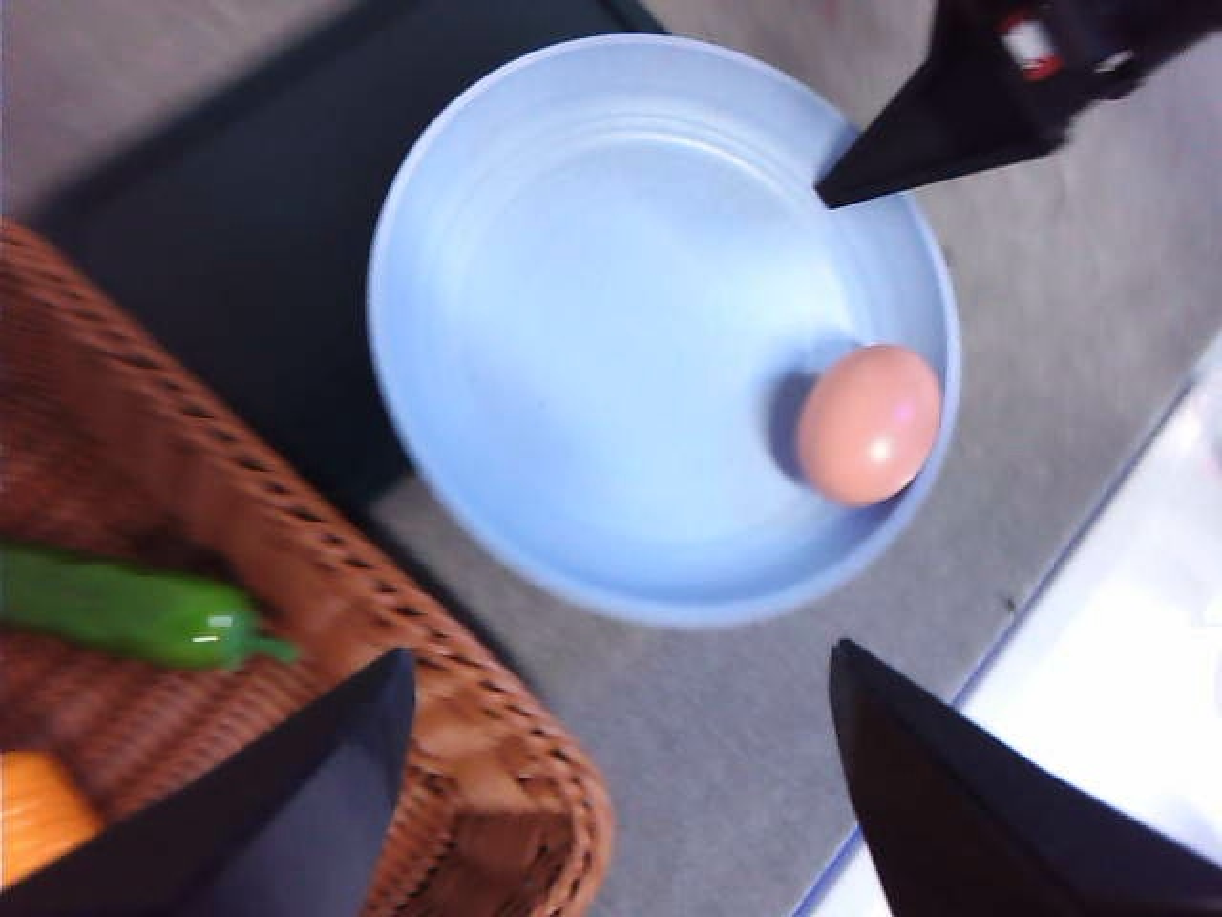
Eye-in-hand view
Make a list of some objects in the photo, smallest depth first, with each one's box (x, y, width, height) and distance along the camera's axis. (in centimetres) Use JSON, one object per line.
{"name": "green cucumber", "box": [0, 543, 296, 126], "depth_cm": 27.0}
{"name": "brown egg", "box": [796, 346, 145, 160], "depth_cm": 28.3}
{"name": "brown wicker basket", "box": [0, 224, 613, 693], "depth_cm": 30.3}
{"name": "light blue plate", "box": [369, 36, 591, 591], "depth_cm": 31.7}
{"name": "black tray", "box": [34, 0, 627, 514], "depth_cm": 34.3}

